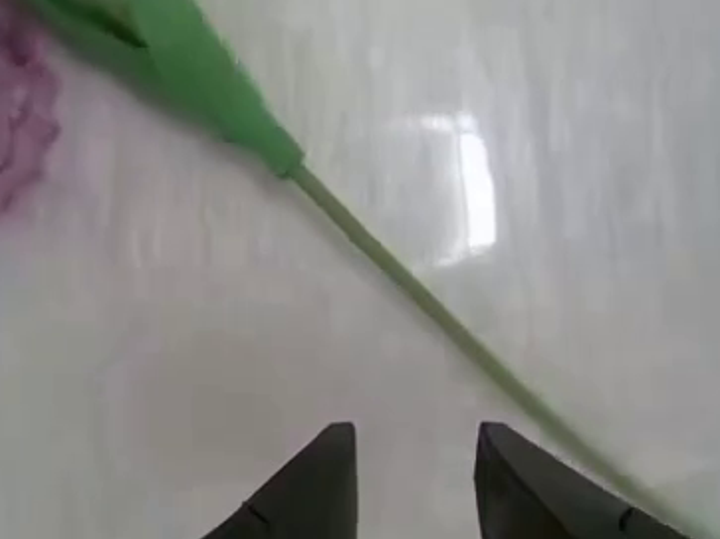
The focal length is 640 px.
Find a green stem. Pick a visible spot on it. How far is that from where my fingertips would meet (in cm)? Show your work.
Where the fingertips would meet: at (416, 451), depth ≈ 10.9 cm
Green stem: at (518, 391), depth ≈ 16.5 cm
Ahead = object depth - fingertip depth = 16.5 - 10.9 = 5.6 cm
Right of the fingertips ≈ 3.2 cm
Down from the fingertips ≈ -0.6 cm
Straight-line distance = √(ahead² + right² + down²) = √(5.6² + 3.2² + (-0.6)²) = 6.5 cm
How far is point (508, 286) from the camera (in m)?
0.165
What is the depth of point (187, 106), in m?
0.162
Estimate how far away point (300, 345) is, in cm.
16.3
